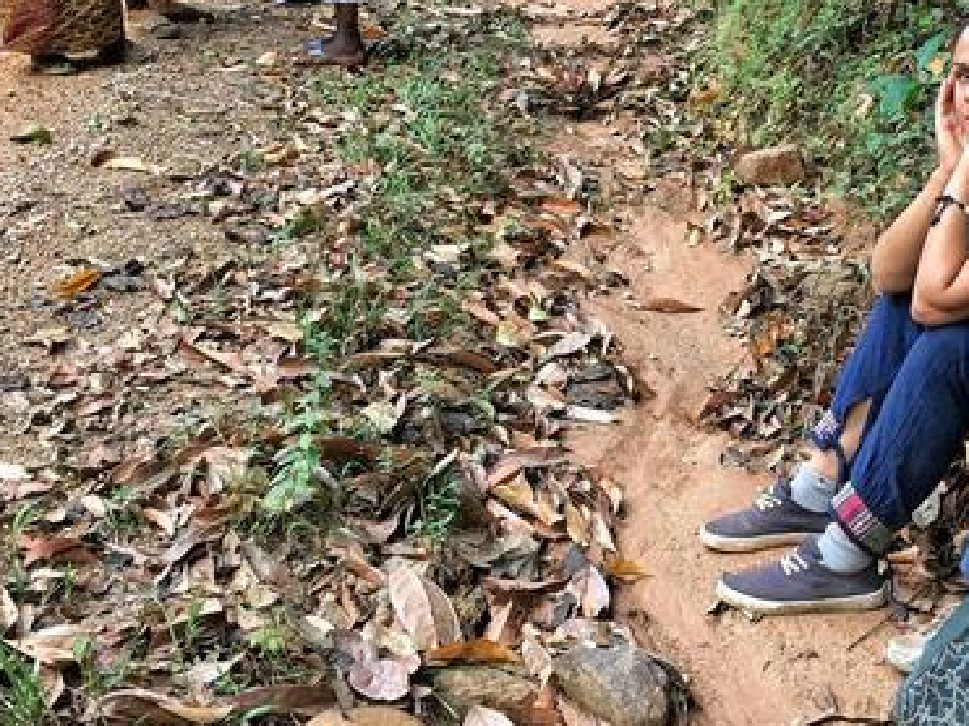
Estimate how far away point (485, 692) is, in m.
3.016
